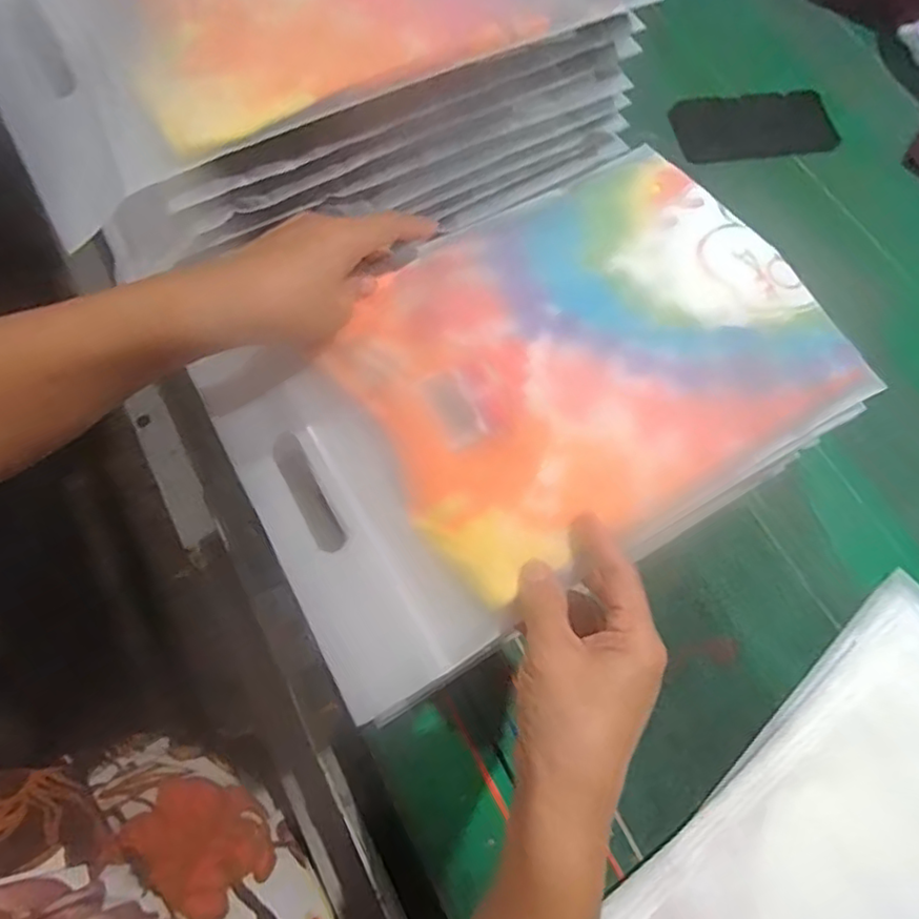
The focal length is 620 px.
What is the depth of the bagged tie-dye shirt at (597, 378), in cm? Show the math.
Edge pixels: (280, 568), (810, 289)
True span ≈ 36.4 cm
Apparent span = √((810 − 280)² + (568 − 289)²) = 599 px
Depth = focal length × true span / apparent span = 620 × 36.4 / 599 = 37.7 cm
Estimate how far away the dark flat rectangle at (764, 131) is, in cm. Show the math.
Edge pixels: (674, 133), (830, 118)
True span ≈ 16.5 cm
Apparent span = √((830 − 674)² + (133 − 118)²) = 157 px
Depth = focal length × true span / apparent span = 620 × 16.5 / 157 = 65.2 cm
